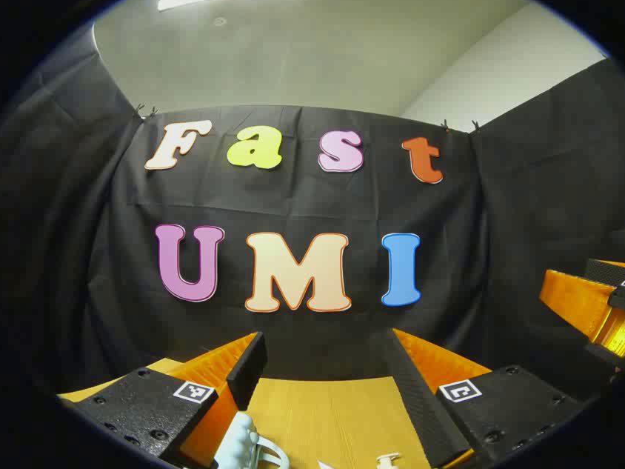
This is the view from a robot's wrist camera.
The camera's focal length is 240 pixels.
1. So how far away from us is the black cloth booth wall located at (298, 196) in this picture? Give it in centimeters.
81.9 centimeters
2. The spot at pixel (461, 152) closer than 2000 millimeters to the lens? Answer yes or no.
Yes
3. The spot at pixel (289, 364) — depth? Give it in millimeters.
709 millimeters
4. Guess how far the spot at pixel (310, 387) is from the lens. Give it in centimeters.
63.2 centimeters
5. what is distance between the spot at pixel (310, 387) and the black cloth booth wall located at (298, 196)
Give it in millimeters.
750 millimeters
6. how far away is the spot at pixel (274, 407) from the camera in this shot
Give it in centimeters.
50.4 centimeters
